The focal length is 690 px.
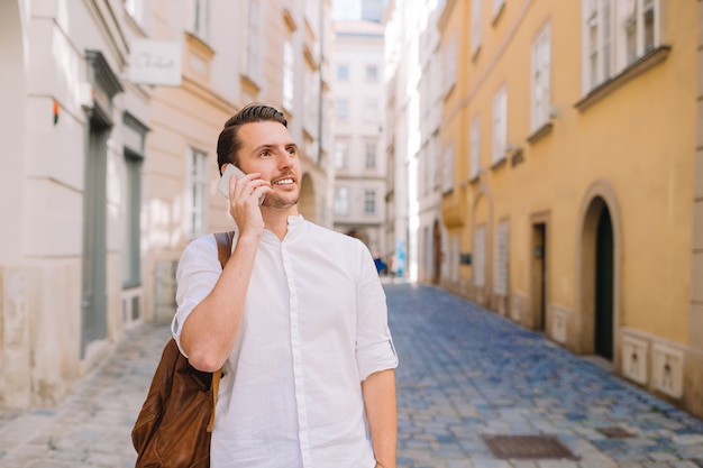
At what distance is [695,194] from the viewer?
5992 millimetres

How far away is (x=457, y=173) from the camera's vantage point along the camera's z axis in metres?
20.6

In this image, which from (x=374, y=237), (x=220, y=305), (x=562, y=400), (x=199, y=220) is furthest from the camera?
(x=374, y=237)

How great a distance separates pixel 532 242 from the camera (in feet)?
40.3

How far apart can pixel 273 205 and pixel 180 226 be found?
11043mm

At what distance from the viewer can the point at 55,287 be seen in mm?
5914

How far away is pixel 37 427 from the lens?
5.22 meters

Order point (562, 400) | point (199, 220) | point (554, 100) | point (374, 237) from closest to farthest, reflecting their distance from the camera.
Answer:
point (562, 400), point (554, 100), point (199, 220), point (374, 237)

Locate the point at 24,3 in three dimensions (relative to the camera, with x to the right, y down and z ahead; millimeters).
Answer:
(-2664, -1874, 5621)

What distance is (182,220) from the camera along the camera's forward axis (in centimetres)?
1250

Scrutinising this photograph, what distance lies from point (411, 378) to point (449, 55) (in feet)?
54.7

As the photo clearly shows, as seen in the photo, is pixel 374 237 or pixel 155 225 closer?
pixel 155 225

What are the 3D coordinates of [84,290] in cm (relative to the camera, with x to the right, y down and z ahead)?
(-320, 67, 827)

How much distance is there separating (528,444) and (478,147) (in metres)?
13.5

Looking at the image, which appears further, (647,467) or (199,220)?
(199,220)

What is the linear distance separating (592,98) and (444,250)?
50.6 ft

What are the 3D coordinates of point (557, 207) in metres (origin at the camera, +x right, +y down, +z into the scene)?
(3.20, -0.42, 10.71)

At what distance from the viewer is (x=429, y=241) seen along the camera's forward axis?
90.6 feet

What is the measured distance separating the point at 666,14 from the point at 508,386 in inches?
158

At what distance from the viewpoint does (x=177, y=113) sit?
12.3m

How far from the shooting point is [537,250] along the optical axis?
1220 cm

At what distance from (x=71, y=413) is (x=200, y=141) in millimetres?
8253

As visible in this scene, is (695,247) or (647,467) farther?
(695,247)
